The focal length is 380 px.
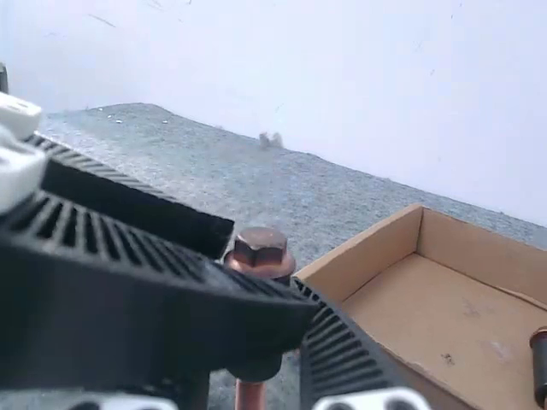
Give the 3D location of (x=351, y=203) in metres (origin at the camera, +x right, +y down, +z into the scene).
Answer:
(0.068, -0.002, 0.379)

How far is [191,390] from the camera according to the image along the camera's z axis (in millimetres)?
78

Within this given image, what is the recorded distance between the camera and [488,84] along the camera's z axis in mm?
368

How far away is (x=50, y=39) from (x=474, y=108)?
80.7 cm

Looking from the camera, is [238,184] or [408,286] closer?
[408,286]

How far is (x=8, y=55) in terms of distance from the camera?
0.904 metres

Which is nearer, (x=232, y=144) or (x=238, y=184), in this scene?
(x=238, y=184)

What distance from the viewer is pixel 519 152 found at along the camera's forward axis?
14.51 inches

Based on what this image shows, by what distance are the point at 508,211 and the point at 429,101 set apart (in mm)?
137

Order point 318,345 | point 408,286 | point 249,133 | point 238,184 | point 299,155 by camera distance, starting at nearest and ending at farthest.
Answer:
point 318,345, point 408,286, point 238,184, point 299,155, point 249,133

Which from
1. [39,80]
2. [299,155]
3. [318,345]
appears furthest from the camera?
[39,80]

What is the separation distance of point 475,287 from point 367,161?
8.81 inches

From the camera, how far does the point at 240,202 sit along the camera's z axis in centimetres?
35.9

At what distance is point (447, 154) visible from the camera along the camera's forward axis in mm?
406

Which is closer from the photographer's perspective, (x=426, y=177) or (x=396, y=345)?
(x=396, y=345)

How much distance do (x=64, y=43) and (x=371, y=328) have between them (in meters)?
0.815

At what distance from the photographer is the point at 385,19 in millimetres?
406

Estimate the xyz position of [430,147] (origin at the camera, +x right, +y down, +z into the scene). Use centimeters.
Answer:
(15.9, -6.2, 41.4)

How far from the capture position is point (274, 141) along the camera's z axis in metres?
0.530

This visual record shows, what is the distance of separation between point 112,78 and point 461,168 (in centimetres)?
60.7

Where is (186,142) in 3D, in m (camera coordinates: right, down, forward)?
(-0.125, -0.083, 0.503)

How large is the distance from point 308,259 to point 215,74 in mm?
376

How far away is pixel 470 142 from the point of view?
390mm
